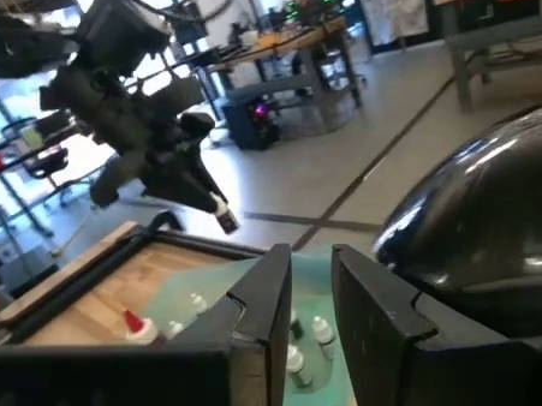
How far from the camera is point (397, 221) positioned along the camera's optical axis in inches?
5.20

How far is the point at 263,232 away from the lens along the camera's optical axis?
8.318 ft

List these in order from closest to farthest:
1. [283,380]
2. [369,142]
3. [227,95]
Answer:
[283,380] → [369,142] → [227,95]

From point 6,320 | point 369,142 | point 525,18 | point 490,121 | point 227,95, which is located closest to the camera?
point 6,320

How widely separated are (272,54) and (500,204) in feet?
11.136

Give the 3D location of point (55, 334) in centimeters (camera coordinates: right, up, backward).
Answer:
(-34.5, -21.1, -63.4)

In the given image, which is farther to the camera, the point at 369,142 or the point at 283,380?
the point at 369,142

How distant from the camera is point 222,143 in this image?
4642 mm

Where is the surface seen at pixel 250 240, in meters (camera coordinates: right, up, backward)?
(-0.129, -0.240, -2.518)

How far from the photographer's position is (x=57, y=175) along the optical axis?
4.228 meters

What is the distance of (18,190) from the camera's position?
4.055 metres

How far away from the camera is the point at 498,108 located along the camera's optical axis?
8.964ft

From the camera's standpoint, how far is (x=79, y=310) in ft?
2.212

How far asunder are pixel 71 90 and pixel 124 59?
0.199ft

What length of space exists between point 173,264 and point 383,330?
25.68 inches

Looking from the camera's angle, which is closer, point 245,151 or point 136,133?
point 136,133

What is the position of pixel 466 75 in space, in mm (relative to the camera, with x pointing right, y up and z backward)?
(1453, 950, -2838)

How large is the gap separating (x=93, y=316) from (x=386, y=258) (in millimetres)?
629

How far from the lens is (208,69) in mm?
4047

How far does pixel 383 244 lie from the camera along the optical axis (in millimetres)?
132

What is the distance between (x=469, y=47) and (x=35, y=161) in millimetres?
4131

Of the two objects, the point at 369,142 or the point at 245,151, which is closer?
the point at 369,142

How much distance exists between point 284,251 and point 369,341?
0.104 ft
